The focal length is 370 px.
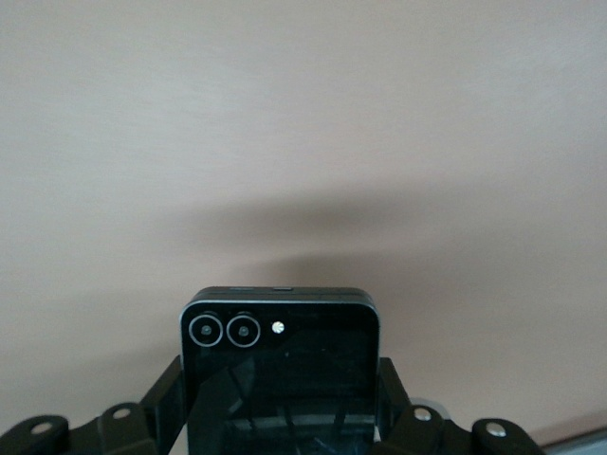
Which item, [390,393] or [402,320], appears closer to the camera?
[390,393]

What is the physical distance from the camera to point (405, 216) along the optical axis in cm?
26.3

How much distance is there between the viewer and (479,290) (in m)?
0.28

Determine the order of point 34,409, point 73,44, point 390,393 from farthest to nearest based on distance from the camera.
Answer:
point 34,409, point 73,44, point 390,393

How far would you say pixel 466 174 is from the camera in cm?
26.3

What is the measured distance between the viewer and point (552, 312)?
0.954 feet

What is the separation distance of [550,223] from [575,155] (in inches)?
2.06

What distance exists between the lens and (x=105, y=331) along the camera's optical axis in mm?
251

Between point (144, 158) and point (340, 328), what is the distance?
17.6 cm

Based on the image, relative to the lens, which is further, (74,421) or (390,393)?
(74,421)

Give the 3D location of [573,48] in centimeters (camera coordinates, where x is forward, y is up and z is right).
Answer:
(25.6, 12.9, 18.7)

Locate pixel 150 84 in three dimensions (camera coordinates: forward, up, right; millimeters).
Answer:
(228, 92, -98)

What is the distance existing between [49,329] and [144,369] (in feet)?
0.22

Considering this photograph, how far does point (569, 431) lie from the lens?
313 millimetres

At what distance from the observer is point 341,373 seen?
0.439 ft

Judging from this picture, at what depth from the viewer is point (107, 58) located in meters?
0.22

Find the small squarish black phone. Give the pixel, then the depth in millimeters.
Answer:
(281,360), 132 millimeters

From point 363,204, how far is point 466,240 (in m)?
0.08
